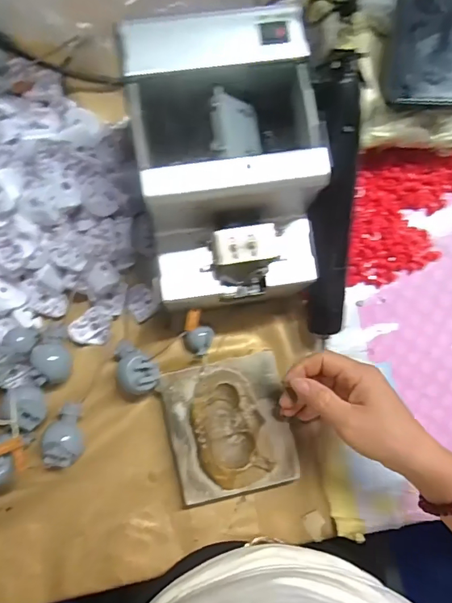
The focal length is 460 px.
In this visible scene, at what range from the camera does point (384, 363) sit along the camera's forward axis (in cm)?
44.1

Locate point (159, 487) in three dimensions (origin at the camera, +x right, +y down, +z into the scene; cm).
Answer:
(-6.1, 17.3, 40.7)

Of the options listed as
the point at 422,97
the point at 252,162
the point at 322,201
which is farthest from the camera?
the point at 422,97

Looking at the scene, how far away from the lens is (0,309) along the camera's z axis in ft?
1.275

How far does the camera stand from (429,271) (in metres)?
0.470

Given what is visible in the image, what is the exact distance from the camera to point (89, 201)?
0.404 meters

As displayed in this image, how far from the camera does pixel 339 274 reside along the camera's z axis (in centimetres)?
39.1

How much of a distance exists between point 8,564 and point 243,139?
413mm

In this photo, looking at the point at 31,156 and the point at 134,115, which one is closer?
the point at 134,115

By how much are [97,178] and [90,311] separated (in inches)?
4.68

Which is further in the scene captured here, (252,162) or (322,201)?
(322,201)

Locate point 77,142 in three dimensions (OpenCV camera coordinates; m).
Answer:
(-0.132, -0.138, 0.416)

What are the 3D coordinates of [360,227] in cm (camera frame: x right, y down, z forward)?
(13.1, -7.0, 45.6)

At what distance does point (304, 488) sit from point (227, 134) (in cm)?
31.2

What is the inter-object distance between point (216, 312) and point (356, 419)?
170mm

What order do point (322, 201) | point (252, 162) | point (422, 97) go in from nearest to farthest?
point (252, 162), point (322, 201), point (422, 97)

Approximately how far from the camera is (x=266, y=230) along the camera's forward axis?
350 millimetres

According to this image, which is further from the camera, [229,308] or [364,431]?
[229,308]

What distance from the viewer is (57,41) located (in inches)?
17.24

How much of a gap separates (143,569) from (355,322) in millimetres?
306

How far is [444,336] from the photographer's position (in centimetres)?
45.8

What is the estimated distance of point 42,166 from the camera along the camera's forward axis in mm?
397
